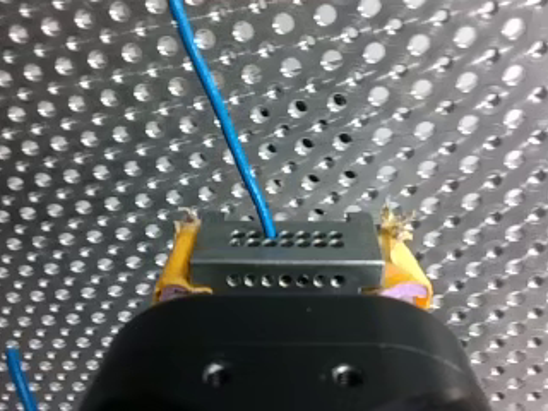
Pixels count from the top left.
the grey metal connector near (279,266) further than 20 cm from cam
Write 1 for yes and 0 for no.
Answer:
0
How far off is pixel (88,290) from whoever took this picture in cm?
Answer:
34.3 cm
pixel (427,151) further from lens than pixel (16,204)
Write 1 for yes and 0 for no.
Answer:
0
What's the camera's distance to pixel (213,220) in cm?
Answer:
13.1 cm
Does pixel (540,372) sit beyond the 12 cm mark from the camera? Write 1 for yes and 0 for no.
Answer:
1
